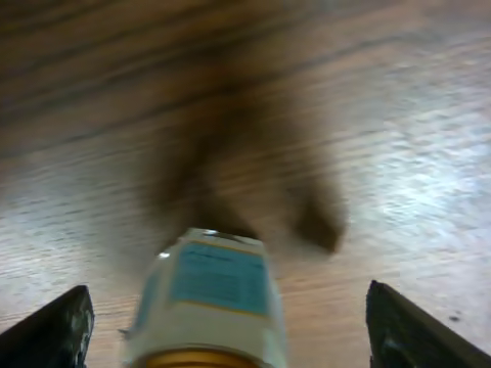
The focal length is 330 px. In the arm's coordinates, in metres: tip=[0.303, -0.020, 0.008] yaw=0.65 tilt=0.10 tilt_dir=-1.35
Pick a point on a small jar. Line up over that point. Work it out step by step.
Small jar: at (213, 291)
Going straight down, the gripper lands at: (219, 257)
Error right in the picture ~ 0.000 m
Error up in the picture ~ 0.013 m (as if seen from straight overhead; perspective puts the point's pixel below the landing spot)
Picture right, in the arm's axes = (cos(yaw), sin(yaw)) = (cos(0.65), sin(0.65)) = (0.796, 0.605)
Picture up, in the arm's axes = (-sin(yaw), cos(yaw)) = (-0.605, 0.796)
Move = error right * picture right + error up * picture up = 0.000 * (0.796, 0.605) + 0.013 * (-0.605, 0.796) = (-0.008, 0.010) m
Target = tip + move = (0.303, -0.020) + (-0.008, 0.010) = (0.295, -0.010) m
Distance to move = sqrt((-0.008)**2 + 0.010**2) = 0.013 m
Lined up already (within 0.02 m)? 0.013 < 0.02, so yes
